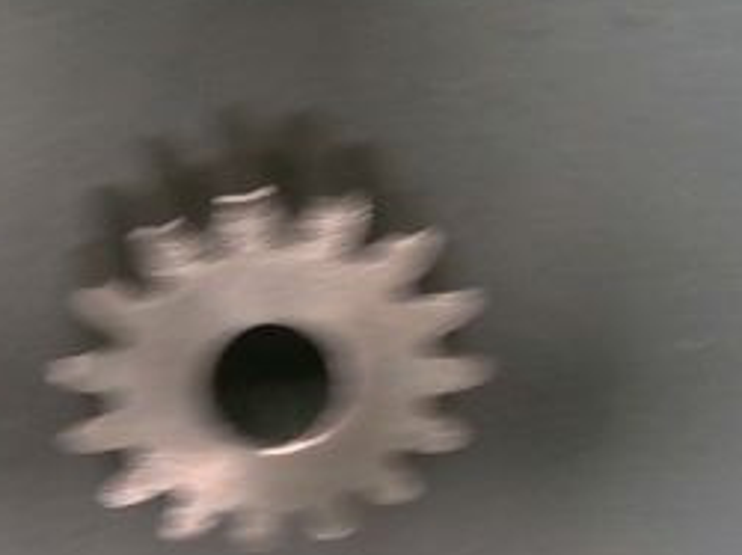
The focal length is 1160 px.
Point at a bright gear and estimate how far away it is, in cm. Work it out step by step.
Position in the image: (268, 369)
Opposite edges: (83, 393), (445, 343)
Span in the image = √((445 − 83)² + (393 − 343)²) = 365 px
Physical span ≈ 3.6 cm
Depth = focal length × physical span ÷ span in the image = 1160 × 3.6 ÷ 365 = 11.4 cm
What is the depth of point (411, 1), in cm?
12.0
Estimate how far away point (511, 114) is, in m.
0.13
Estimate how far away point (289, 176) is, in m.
0.13
